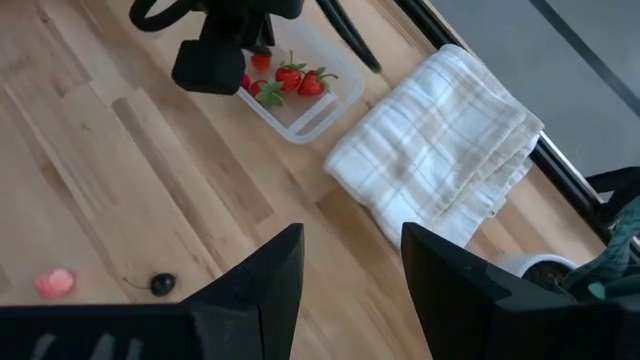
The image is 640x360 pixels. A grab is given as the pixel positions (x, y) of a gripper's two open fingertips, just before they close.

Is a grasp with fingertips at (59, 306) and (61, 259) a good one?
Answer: Yes

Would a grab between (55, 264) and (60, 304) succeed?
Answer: Yes

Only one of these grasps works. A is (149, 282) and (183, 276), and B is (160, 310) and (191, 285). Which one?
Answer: A

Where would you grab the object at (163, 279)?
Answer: [[164, 263], [169, 304]]

